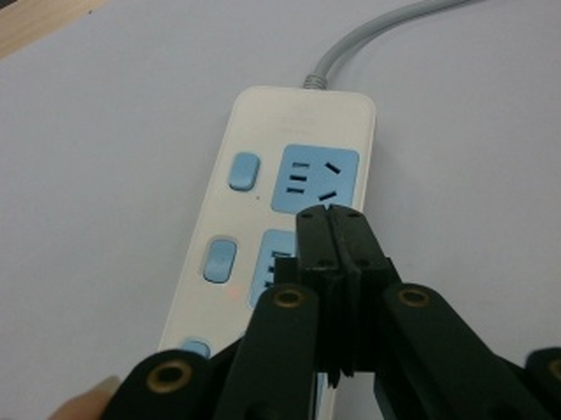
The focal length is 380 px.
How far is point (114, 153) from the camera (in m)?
0.23
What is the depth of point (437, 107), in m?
0.21
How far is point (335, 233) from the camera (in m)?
0.10
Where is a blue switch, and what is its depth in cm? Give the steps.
Position in the image: (221, 259)
Edges: (214, 282), (225, 238)
Size in pixels = sqrt((225 - 214)**2 + (282 - 238)**2) = 45 px
True size ~ 1.9 cm
Depth = focal length * true size / size in pixels = 380 * 1.9 / 45 = 16.0 cm
